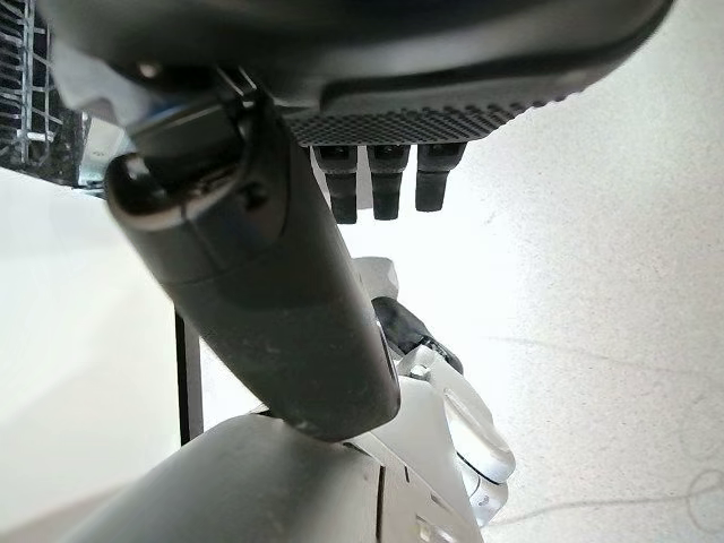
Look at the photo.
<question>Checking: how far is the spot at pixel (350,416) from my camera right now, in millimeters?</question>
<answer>90 mm</answer>
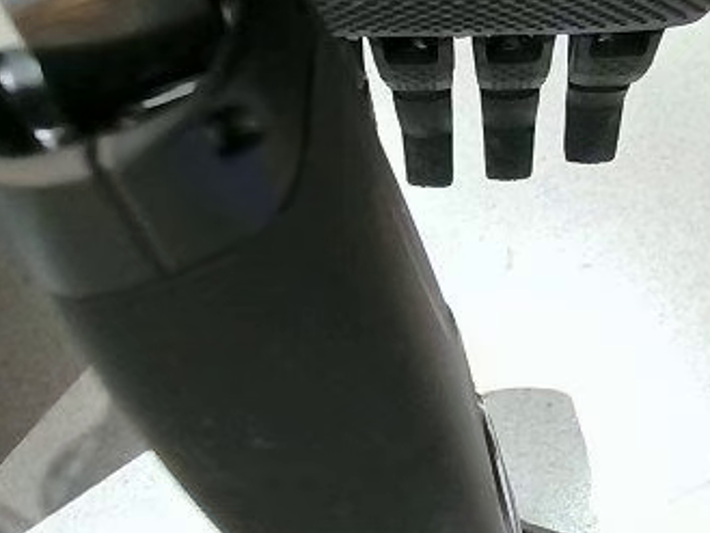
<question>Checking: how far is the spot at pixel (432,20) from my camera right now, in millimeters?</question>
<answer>76 mm</answer>
